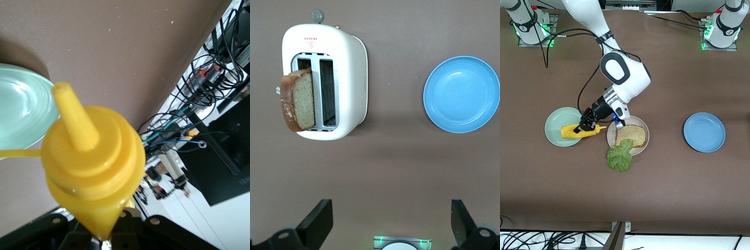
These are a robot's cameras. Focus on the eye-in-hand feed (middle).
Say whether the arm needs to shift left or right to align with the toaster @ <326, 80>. Left.
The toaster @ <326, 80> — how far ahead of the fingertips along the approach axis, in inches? ~9.8in.
